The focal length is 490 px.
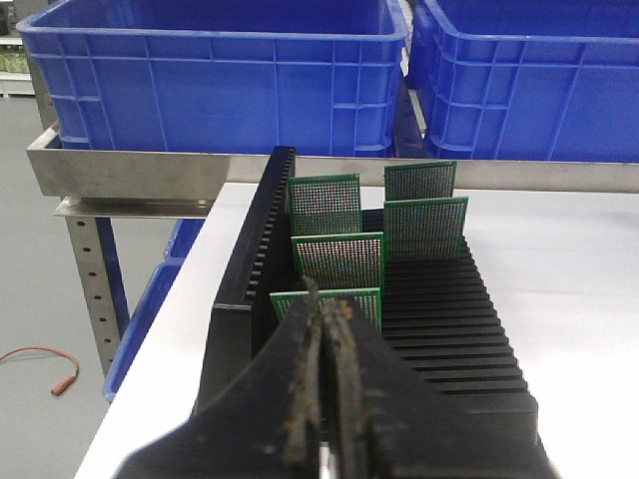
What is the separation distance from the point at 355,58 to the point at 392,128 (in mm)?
156

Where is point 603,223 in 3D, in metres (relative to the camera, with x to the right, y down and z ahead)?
(0.307, 0.006, 0.535)

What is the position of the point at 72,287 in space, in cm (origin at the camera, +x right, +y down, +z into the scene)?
(-80.1, 22.8, 159.5)

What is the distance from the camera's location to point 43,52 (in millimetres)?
531

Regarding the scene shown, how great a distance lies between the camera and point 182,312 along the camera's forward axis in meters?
0.390

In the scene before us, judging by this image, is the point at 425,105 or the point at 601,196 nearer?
the point at 601,196

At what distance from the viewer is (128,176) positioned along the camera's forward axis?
24.04 inches

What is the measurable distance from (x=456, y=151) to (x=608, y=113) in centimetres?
17.2

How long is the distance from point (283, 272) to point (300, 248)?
0.039 meters

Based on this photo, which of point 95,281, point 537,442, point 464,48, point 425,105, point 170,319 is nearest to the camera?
point 537,442

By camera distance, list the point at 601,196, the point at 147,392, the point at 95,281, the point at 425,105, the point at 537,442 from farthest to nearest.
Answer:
the point at 95,281 → the point at 425,105 → the point at 601,196 → the point at 147,392 → the point at 537,442

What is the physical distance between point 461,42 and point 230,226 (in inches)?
12.25

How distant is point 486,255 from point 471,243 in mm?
23

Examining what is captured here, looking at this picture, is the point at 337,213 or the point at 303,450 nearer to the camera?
the point at 303,450

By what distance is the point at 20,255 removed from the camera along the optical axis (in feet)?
5.756

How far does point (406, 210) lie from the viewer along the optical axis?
356 mm

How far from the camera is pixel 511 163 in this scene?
595 mm

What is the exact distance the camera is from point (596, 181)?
0.605 m

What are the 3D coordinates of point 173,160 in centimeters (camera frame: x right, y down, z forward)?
(-17.9, -7.0, 59.7)

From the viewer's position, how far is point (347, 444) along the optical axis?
0.267 feet

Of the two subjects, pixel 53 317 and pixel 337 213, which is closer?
pixel 337 213

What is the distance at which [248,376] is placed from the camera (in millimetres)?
83

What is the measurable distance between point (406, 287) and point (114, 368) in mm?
624
